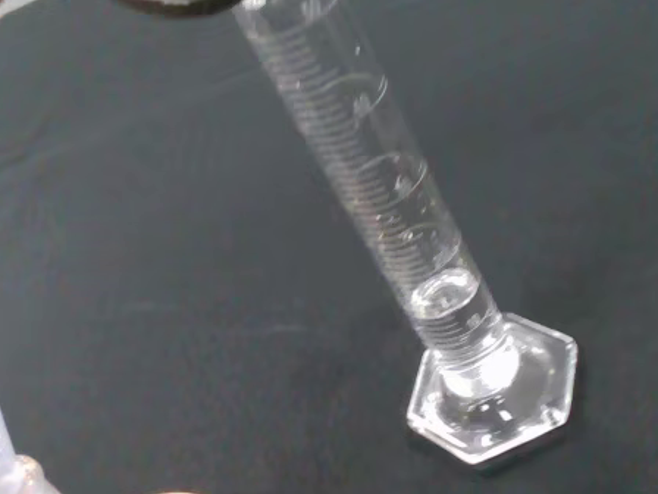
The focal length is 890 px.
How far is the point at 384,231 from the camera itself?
25.2 cm

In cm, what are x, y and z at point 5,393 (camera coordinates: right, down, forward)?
(-15.7, 7.1, 44.2)

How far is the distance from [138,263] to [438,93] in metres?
0.180

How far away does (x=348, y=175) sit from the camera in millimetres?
240

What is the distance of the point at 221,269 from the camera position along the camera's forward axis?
0.437 meters

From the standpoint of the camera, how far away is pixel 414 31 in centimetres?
52.9

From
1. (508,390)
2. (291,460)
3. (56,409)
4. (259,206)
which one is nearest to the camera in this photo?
(508,390)

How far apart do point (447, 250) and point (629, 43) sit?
21.9 centimetres

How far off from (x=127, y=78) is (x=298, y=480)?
43.2 centimetres

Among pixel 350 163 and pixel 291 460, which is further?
pixel 291 460

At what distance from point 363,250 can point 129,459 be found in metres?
0.132

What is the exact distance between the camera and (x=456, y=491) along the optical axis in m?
0.286

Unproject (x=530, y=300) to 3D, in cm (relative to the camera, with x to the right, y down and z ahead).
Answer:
(7.5, 2.0, 33.2)

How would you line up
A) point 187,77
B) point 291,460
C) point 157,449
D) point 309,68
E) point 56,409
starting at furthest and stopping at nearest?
point 187,77
point 56,409
point 157,449
point 291,460
point 309,68

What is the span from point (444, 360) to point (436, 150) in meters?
0.164

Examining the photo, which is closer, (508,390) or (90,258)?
(508,390)

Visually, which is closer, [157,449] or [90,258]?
[157,449]

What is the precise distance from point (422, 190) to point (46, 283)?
1.039 feet

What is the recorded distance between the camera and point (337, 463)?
12.42 inches

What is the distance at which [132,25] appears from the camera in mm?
751

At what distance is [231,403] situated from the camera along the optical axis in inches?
14.29

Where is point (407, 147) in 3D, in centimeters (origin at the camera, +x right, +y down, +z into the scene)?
(2.1, -2.7, 24.1)

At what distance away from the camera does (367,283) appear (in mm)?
381
